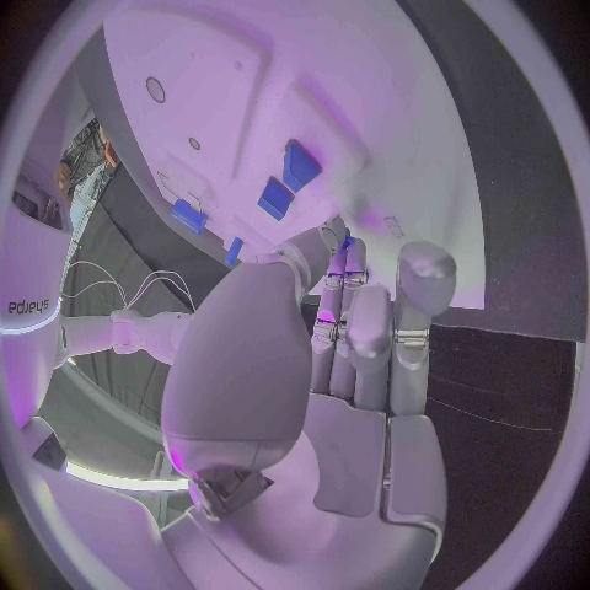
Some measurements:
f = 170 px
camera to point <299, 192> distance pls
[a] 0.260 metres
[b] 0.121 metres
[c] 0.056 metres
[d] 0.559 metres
b
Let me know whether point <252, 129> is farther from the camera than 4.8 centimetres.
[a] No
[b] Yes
b
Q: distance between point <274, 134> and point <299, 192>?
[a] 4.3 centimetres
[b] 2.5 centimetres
a
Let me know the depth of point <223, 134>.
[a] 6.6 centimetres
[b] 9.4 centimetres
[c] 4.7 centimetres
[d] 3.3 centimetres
b
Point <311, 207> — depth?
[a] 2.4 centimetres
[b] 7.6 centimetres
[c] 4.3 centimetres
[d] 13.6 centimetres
d
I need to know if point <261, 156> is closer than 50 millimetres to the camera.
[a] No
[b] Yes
a
